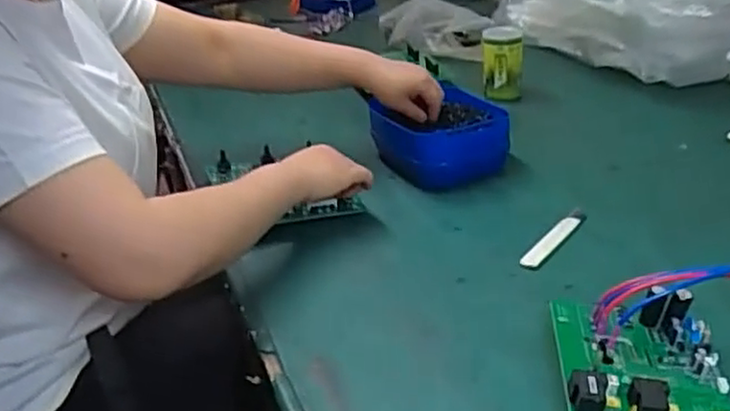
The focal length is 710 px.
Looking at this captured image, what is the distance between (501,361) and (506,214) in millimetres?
270

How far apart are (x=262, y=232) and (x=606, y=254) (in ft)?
1.31

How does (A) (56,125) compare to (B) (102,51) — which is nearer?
(A) (56,125)

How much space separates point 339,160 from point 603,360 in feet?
1.31

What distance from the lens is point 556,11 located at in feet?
4.39

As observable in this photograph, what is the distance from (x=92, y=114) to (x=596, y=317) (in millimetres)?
526

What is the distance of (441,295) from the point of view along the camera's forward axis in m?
0.73

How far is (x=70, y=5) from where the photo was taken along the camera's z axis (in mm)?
839

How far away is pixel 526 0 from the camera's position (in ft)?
4.76

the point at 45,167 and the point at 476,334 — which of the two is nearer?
the point at 45,167

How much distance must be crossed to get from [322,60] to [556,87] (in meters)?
0.50

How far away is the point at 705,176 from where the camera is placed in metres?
0.93

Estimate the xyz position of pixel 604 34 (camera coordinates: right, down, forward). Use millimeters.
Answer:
(436, -311, 1269)

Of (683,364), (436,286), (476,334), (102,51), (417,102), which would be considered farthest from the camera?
(417,102)

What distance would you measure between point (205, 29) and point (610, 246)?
23.49 inches

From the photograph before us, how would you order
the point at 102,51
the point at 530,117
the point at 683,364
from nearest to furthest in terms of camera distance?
the point at 683,364 < the point at 102,51 < the point at 530,117

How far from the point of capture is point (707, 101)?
1094 mm

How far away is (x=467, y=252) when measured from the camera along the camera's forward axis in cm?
78.7

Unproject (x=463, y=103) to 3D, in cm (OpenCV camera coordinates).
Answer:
(14.5, -14.9, 103.7)

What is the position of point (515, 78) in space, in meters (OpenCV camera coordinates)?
(0.253, -0.213, 1.174)

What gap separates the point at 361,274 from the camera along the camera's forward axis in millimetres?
787

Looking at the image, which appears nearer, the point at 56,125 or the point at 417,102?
the point at 56,125

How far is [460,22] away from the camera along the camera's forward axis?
1.45 meters
